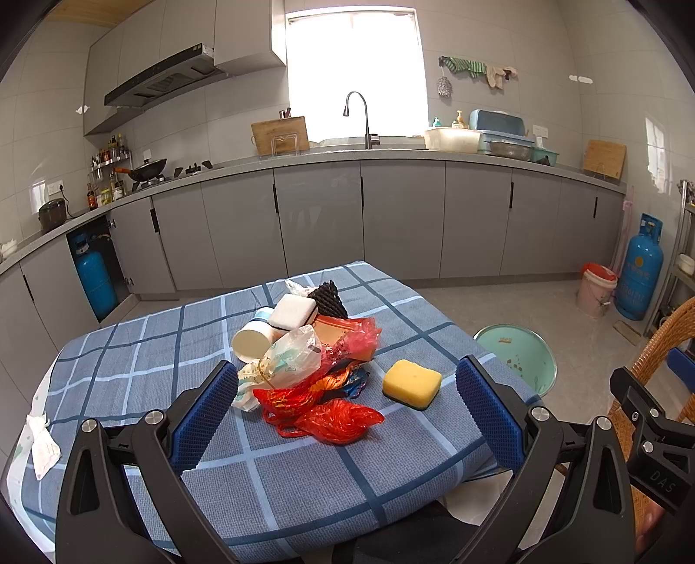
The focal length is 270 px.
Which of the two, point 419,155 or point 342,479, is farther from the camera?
point 419,155

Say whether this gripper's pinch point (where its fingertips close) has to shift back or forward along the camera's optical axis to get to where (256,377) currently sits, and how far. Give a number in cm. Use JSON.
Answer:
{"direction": "forward", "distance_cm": 15.0}

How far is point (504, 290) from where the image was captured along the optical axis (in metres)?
1.41

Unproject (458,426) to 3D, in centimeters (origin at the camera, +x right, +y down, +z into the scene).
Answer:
(13.7, 17.0, 27.0)

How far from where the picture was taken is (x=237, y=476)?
225mm

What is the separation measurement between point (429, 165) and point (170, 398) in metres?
1.31

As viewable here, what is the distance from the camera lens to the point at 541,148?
1.18 meters

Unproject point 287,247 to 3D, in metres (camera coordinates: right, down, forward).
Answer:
(-0.299, -0.199, 1.384)

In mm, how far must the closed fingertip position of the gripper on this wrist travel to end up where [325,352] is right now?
194

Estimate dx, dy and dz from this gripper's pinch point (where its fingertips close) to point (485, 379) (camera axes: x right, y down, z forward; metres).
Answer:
(0.054, 0.001, -0.044)

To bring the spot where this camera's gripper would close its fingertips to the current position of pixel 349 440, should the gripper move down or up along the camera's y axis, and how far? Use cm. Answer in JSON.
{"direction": "down", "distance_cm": 13.7}

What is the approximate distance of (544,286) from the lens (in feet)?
4.62

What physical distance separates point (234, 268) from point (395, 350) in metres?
1.27

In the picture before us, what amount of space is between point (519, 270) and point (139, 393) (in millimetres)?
1807

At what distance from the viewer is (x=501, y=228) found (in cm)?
128.9

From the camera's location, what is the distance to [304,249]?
1388 mm

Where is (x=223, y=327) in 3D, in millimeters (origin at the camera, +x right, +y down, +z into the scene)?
(-231, 82, 476)

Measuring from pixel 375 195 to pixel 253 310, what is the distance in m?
0.93

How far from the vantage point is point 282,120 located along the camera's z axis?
4.637 ft

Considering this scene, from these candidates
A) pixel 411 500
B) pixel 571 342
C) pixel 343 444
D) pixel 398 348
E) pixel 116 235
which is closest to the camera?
pixel 411 500

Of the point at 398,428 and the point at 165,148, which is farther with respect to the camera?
the point at 165,148

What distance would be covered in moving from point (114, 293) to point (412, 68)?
261.2 cm

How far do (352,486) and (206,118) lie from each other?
216.2 cm

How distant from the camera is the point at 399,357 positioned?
0.40 meters

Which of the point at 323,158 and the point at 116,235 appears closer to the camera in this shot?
the point at 323,158

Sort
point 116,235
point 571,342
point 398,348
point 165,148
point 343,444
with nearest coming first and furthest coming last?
point 343,444
point 398,348
point 571,342
point 116,235
point 165,148

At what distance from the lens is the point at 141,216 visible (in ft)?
4.19
